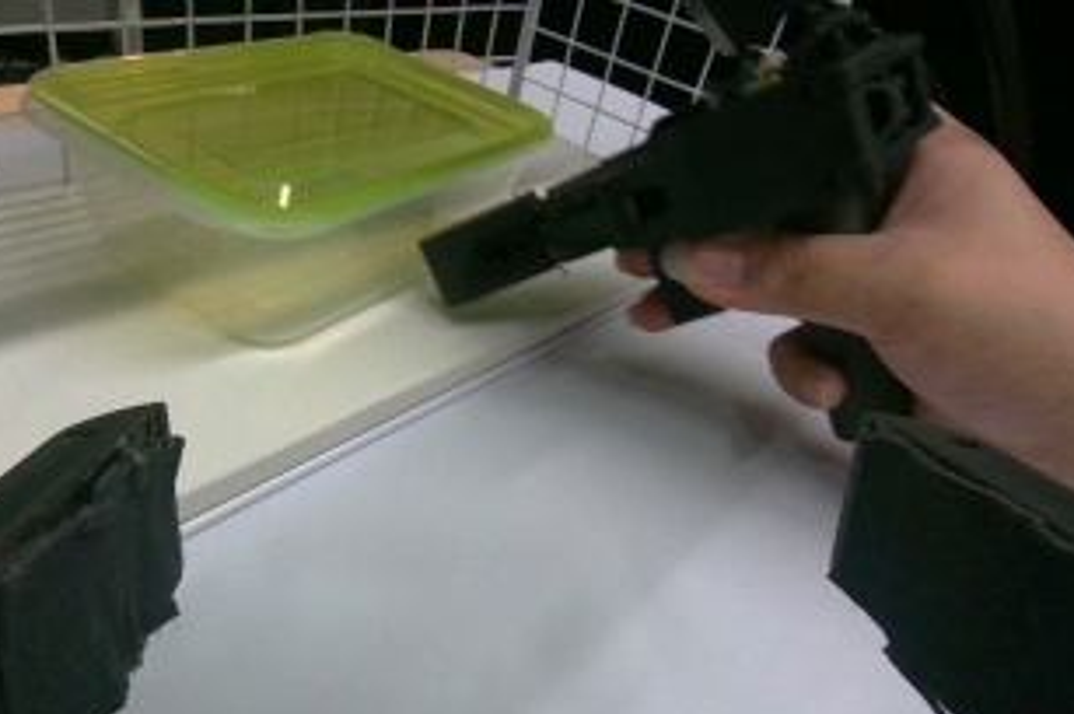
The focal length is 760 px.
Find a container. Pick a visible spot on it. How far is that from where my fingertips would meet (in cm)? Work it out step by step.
Where the fingertips would meet: at (502, 470), depth ≈ 11.4 cm
Container: at (299, 215), depth ≈ 19.6 cm
Ahead = object depth − fingertip depth = 19.6 − 11.4 = 8.2 cm
Right of the fingertips ≈ -4.5 cm
Down from the fingertips ≈ -6.0 cm
Distance = √(ahead² + right² + down²) = √(8.2² + (-4.5)² + (-6.0)²) = 11.1 cm
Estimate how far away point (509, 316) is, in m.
0.268
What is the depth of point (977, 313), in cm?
18.2
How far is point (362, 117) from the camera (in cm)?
30.7
